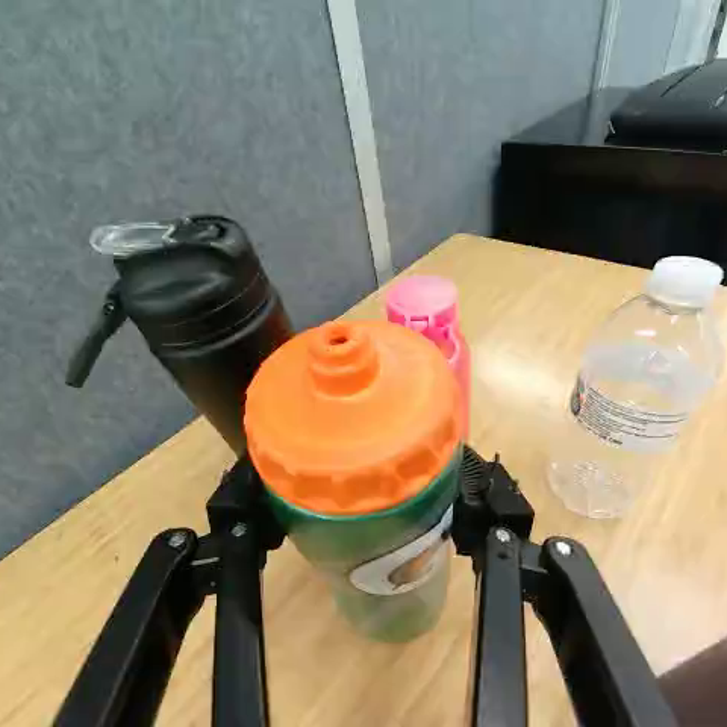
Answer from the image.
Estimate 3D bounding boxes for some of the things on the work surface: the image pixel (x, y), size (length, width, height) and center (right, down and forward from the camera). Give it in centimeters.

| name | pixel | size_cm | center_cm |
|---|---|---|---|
| clear plastic water bottle | [641, 377] | [5.8, 4.8, 19.7] | [16.5, 3.8, 22.8] |

